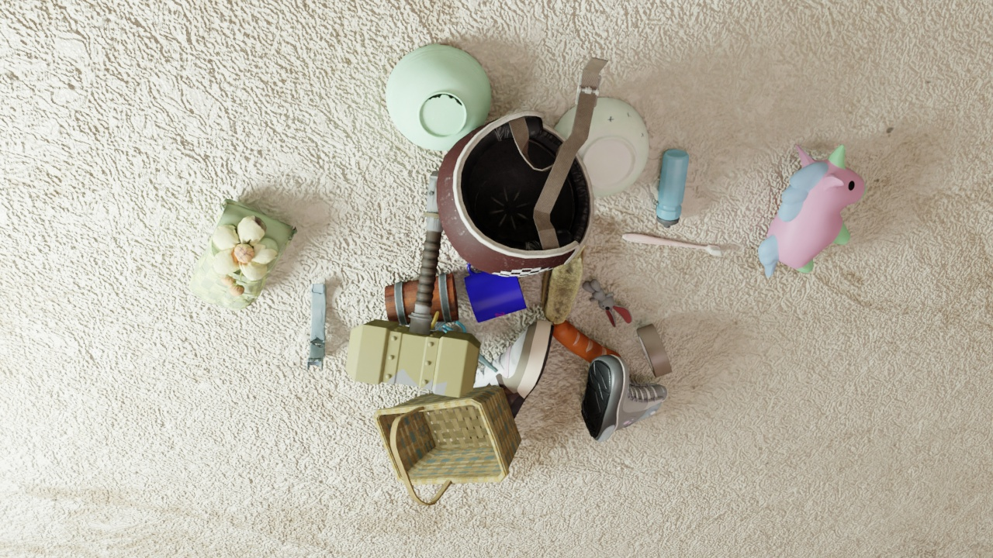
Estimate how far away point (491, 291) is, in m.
1.131
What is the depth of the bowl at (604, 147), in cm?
106.5
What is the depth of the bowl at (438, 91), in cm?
99.1
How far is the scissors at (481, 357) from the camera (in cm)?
120.4
